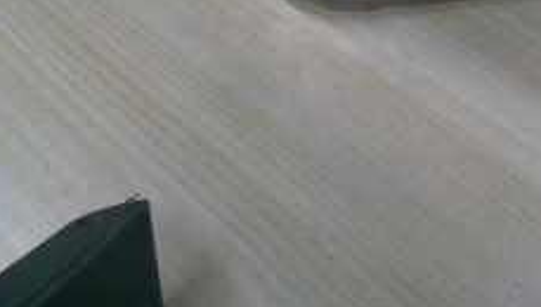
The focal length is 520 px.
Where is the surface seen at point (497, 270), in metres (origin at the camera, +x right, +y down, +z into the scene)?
(0.044, 0.023, 0.094)

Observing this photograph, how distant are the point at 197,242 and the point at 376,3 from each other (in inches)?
2.94

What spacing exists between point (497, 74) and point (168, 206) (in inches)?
3.18

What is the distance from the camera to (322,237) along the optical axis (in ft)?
0.340

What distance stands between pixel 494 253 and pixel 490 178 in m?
0.017

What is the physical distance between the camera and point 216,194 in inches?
4.43

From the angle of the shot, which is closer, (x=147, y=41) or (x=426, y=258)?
(x=426, y=258)

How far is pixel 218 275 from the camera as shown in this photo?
10.4 centimetres

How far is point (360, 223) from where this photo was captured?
10.4 cm

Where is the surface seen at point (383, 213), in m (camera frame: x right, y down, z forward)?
(0.024, 0.012, 0.104)

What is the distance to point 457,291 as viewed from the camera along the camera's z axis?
3.68 inches

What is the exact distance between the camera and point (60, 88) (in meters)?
0.133

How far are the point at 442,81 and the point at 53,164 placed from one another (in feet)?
0.295

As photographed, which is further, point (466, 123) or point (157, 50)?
point (157, 50)

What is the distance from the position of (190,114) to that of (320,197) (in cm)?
3.7

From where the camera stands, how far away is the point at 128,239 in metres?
0.079

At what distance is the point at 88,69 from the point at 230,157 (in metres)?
0.044

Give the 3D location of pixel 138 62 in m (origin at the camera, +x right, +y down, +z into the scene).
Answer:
(-0.031, -0.022, 0.134)

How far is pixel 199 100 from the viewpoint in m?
0.126

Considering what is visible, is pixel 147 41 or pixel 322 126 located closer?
pixel 322 126

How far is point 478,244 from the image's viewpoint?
97mm
